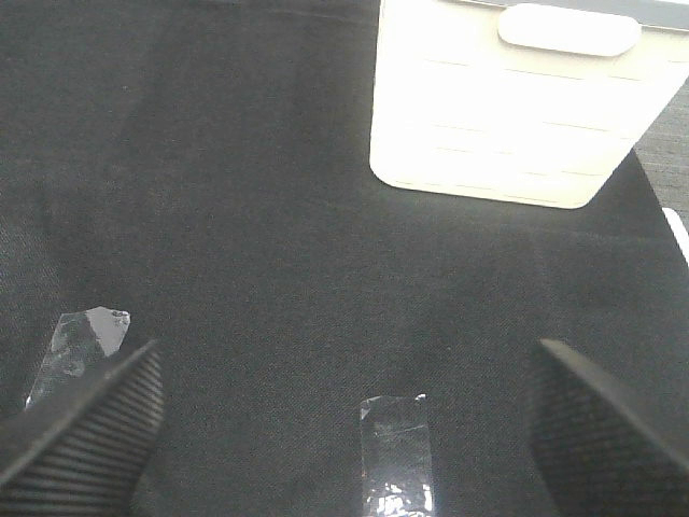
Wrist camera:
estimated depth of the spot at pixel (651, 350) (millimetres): 417
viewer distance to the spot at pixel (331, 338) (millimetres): 398
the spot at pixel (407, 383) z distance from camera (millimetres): 381
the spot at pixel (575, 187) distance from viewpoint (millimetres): 483
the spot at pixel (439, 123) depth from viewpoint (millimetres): 436
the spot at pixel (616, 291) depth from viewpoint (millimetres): 451
